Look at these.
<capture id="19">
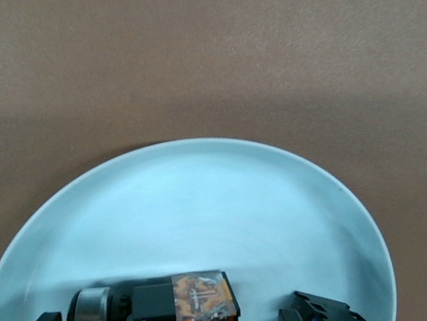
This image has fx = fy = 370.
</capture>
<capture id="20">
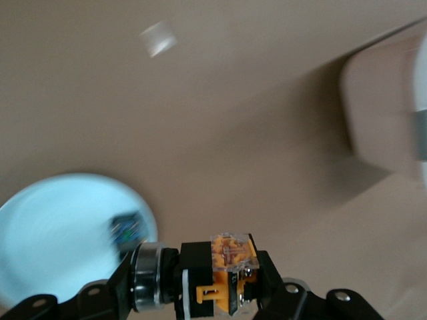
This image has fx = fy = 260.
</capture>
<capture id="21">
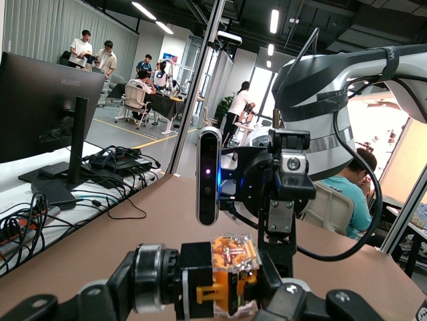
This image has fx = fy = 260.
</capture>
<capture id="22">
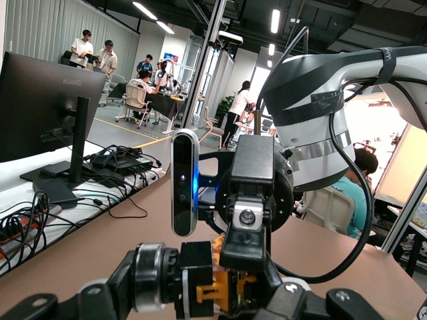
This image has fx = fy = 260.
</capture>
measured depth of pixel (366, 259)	1.150 m.
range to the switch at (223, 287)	0.123 m.
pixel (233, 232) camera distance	0.130 m.
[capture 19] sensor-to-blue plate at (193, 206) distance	0.162 m.
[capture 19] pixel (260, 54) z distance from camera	0.158 m.
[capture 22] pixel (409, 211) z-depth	1.399 m.
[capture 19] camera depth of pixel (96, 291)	0.150 m.
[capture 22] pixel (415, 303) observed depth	0.922 m.
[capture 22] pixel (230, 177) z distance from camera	0.165 m.
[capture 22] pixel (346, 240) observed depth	1.294 m.
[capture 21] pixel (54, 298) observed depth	0.107 m.
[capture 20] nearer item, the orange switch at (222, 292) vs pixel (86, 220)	The orange switch at (222, 292).
